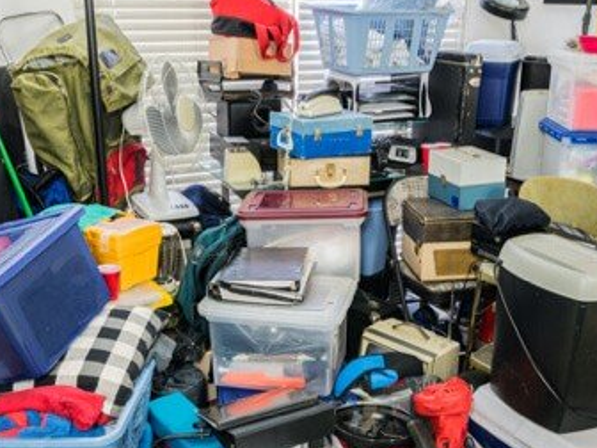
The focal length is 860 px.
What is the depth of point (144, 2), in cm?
366.5
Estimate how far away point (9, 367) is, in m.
2.179
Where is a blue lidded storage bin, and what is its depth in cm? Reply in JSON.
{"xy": [13, 301], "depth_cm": 213.4}
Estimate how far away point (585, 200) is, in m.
3.115
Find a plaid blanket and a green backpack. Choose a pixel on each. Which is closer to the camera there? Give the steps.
Plaid blanket: pixel (103, 358), depth ≈ 229.8 cm
Green backpack: pixel (71, 96), depth ≈ 305.3 cm
Depths: 229.8 < 305.3
Answer: plaid blanket
